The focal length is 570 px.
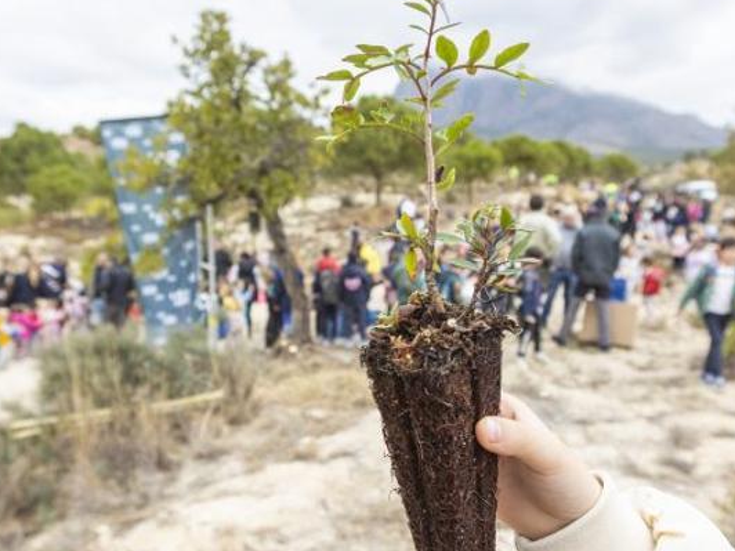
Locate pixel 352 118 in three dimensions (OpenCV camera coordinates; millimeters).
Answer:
(-33, -304, 1121)

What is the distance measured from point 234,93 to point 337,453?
4.84 m

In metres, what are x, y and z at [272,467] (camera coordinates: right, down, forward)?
(-0.86, 1.72, 4.98)

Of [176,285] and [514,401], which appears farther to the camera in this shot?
[176,285]

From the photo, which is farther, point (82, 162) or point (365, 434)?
point (82, 162)

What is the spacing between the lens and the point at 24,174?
4157 centimetres

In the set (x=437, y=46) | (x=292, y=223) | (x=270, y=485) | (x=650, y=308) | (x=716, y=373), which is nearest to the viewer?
(x=437, y=46)

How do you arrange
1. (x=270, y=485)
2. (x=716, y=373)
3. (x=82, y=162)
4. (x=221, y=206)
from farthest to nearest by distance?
(x=82, y=162), (x=221, y=206), (x=716, y=373), (x=270, y=485)

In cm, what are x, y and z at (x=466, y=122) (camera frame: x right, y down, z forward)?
(18, -30, 116)

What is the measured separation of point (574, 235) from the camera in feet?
25.5

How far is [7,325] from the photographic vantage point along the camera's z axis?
886 cm

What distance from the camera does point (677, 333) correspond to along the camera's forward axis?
9569mm

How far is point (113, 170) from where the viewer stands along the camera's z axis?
7612 mm

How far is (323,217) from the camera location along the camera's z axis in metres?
26.1

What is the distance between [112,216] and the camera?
8.89 m

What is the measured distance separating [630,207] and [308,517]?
1310cm

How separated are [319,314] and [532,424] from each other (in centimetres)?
818

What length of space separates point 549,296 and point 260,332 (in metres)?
5.30

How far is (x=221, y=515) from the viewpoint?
418cm

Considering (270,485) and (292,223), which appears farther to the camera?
(292,223)

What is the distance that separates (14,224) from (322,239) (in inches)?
937

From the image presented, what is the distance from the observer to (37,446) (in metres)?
5.05

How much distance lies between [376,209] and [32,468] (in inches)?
918
